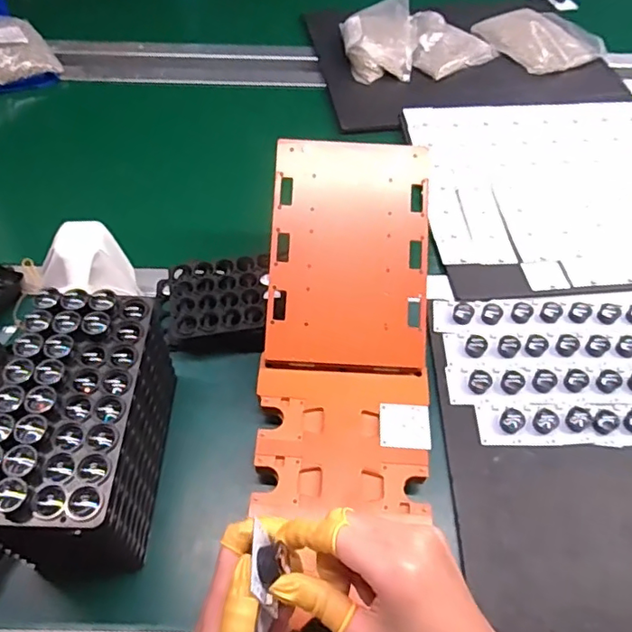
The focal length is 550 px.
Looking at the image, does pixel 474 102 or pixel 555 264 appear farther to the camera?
pixel 474 102

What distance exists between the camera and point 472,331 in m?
0.626

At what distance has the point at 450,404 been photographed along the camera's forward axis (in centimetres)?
57.5

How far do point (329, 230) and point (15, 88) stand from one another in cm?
65.4

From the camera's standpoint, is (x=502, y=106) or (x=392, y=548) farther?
(x=502, y=106)

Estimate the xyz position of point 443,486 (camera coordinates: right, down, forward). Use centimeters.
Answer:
(12.2, 16.3, 52.9)

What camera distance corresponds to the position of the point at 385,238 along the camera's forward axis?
1.843 ft

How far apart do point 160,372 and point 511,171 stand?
563 millimetres

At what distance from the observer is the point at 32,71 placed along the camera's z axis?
0.876m

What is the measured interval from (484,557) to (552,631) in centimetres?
7.3

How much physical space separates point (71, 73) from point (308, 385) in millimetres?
695

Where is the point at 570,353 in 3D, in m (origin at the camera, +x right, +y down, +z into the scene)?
(0.279, 0.041, 0.612)

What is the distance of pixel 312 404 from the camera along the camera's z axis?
0.539 m

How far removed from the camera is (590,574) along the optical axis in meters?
0.480

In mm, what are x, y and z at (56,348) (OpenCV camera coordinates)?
(-205, 26, 430)

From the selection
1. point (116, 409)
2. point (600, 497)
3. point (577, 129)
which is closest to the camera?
point (116, 409)

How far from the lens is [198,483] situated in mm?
540

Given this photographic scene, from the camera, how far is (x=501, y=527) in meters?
0.505

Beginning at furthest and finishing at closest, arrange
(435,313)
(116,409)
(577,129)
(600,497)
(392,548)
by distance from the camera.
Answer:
(577,129), (435,313), (600,497), (116,409), (392,548)

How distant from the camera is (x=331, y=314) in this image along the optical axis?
1.822ft

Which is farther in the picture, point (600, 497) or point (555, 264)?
point (555, 264)

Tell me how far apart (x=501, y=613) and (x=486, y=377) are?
8.52 inches

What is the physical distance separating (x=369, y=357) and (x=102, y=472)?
0.891 feet
